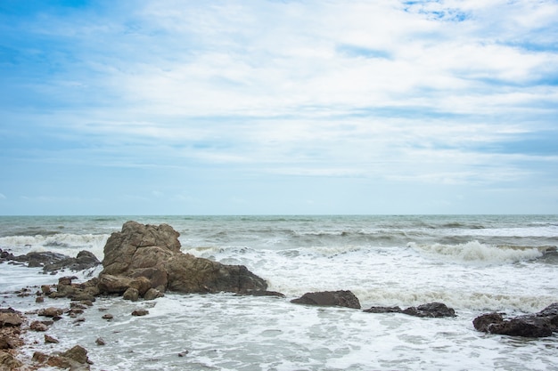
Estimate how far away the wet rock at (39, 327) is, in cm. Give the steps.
Endpoints: (29, 324), (47, 328)
Real size ≈ 37.8 cm
Apparent size = √((47 − 29)² + (328 − 324)²) = 18 px
Focal length ≈ 430 px
Depth = focal length × real size ÷ apparent size = 430 × 37.8 ÷ 18 = 903.0 cm
